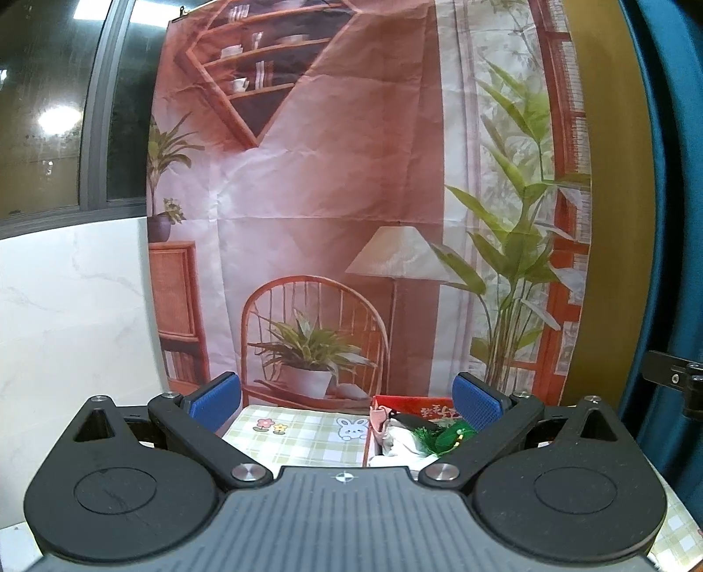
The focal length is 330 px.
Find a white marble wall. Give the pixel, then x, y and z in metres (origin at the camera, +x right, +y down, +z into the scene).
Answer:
(75, 308), at (-0.858, 0.058, 0.785)

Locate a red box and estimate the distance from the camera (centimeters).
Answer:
[411,403], 58.4 centimeters

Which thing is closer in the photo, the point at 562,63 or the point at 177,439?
the point at 177,439

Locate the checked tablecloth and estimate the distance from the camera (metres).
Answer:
[299,434], 0.663 metres

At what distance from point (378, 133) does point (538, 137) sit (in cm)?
37.1

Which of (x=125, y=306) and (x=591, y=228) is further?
(x=125, y=306)

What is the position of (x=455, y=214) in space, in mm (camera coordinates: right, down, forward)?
(243, -165, 683)

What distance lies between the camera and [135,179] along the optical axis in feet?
3.31

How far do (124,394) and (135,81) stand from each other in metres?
1.19

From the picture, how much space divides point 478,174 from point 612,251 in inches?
15.95

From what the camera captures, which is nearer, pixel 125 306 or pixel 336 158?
pixel 336 158

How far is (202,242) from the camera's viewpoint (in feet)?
2.66

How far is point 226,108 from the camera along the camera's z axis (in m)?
0.71

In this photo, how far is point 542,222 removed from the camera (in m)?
0.64

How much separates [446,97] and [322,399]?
812 millimetres

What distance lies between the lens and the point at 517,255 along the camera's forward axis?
0.67 meters

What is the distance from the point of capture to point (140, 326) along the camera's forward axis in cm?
101.7

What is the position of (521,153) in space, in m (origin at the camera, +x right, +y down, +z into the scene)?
(0.395, -0.304, 0.613)

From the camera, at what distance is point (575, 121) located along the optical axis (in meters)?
0.55

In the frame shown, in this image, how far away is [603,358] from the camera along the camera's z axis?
2.210 feet
